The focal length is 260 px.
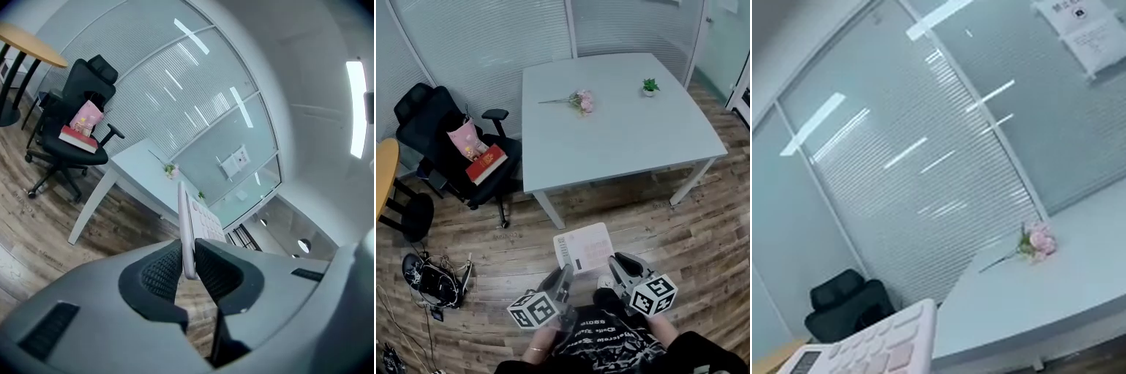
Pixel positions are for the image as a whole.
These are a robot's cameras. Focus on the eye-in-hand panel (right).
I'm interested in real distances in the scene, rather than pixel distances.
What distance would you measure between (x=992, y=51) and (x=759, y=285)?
2.594m

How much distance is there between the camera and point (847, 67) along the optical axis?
1.718 metres

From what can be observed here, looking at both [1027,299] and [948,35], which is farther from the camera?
[948,35]

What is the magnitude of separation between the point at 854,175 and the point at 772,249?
3.465 ft

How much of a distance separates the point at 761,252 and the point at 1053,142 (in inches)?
92.84

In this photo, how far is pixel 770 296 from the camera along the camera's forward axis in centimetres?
195.3

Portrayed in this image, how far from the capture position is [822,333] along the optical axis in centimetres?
124.0

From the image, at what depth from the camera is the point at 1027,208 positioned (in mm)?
1414

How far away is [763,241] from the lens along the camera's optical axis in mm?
1954

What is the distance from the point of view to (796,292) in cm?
185.7

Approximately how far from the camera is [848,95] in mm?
1709

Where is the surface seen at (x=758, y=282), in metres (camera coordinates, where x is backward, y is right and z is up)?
(-1.998, -1.690, -0.820)

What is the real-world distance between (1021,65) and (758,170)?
6.771 feet

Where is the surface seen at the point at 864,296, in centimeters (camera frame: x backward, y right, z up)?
(-138.5, -42.3, -62.0)

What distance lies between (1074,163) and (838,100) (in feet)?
4.832

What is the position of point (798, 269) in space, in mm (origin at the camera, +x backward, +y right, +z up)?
(-1844, -1123, -626)

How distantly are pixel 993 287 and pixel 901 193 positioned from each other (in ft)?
3.312

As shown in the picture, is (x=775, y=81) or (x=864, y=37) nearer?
(x=864, y=37)

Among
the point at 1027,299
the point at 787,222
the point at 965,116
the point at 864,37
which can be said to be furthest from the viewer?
the point at 787,222

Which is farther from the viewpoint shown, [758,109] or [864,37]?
[758,109]

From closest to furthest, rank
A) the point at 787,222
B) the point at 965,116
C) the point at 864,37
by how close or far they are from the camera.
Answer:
the point at 965,116 → the point at 864,37 → the point at 787,222

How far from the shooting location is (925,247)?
1.563m

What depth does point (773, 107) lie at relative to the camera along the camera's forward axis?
1901 millimetres
